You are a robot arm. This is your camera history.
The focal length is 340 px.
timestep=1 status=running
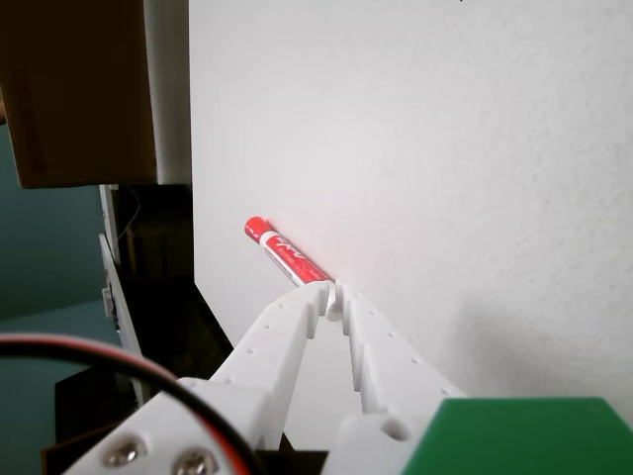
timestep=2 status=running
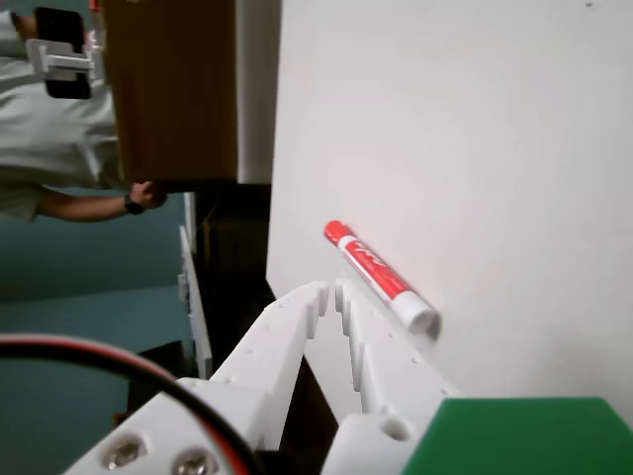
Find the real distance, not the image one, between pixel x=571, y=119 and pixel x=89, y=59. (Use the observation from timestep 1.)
94.3 cm
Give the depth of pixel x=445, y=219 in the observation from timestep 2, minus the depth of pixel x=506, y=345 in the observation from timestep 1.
4.9 cm
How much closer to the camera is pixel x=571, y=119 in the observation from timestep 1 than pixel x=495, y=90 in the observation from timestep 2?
4.8 cm
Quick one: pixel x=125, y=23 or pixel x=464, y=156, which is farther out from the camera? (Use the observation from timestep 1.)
pixel x=125, y=23
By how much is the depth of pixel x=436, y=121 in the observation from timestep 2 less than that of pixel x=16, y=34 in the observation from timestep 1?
48.8 cm
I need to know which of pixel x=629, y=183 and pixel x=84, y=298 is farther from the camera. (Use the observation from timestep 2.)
pixel x=84, y=298
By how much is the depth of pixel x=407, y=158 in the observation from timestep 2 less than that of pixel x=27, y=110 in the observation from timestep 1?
53.2 cm
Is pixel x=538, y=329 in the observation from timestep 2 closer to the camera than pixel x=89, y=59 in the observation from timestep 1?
yes
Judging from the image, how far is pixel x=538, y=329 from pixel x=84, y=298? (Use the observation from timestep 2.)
461.6 cm
